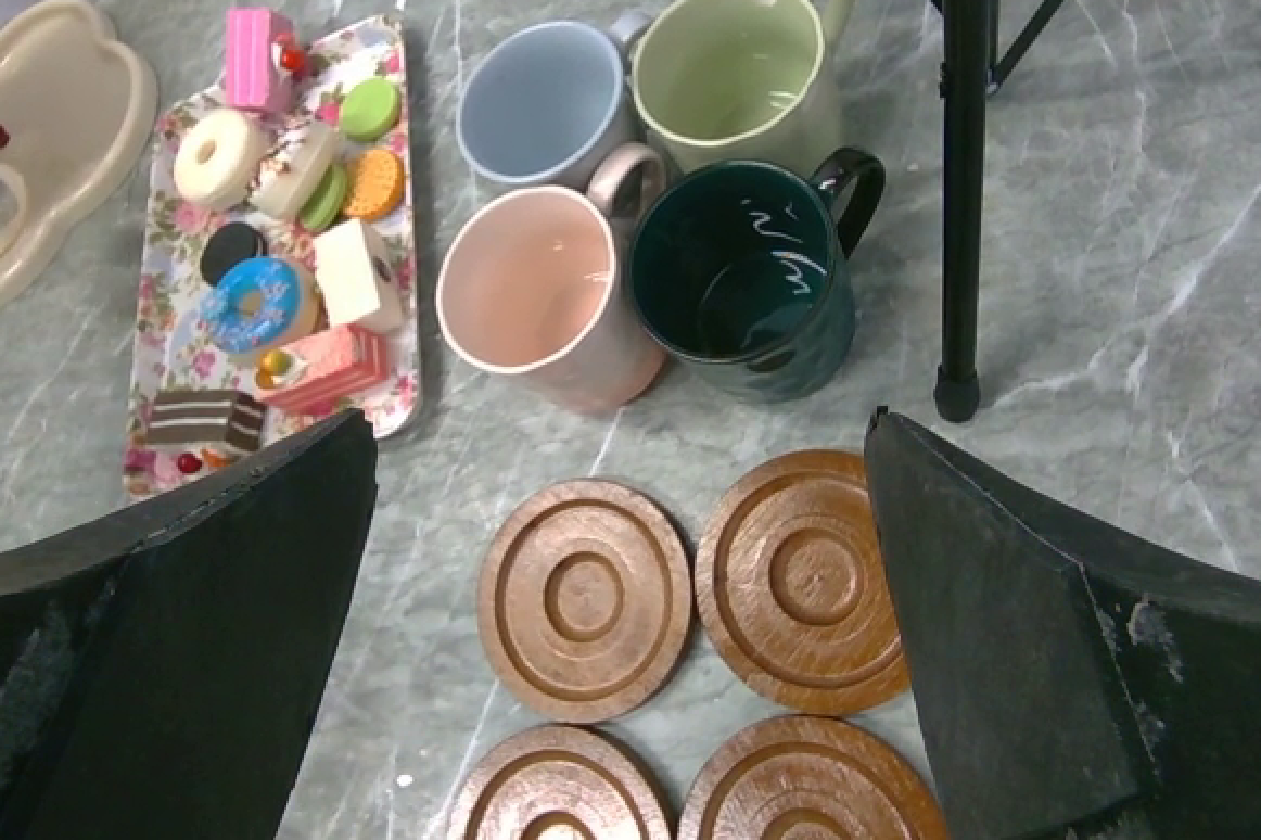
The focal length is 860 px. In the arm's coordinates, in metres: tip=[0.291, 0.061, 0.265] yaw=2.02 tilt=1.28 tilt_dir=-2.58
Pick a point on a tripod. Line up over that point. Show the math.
Tripod: at (964, 90)
Going straight down, the gripper lands at: (855, 570)
Gap right in the image ~ 0.068 m
Gap up in the image ~ 0.128 m
Image right, in the arm's axes = (cos(yaw), sin(yaw)) = (cos(2.02), sin(2.02)) = (-0.434, 0.901)
Image up, in the arm's axes = (-sin(yaw), cos(yaw)) = (-0.901, -0.434)
Move = gap right * image right + gap up * image up = 0.068 * (-0.434, 0.901) + 0.128 * (-0.901, -0.434) = (-0.145, 0.006) m
Goal = tip + move = (0.291, 0.061) + (-0.145, 0.006) = (0.146, 0.067) m
Distance to move = sqrt((-0.145)**2 + 0.006**2) = 0.145 m
Already lined up (within 0.02 m)? 0.145 >= 0.02, so no
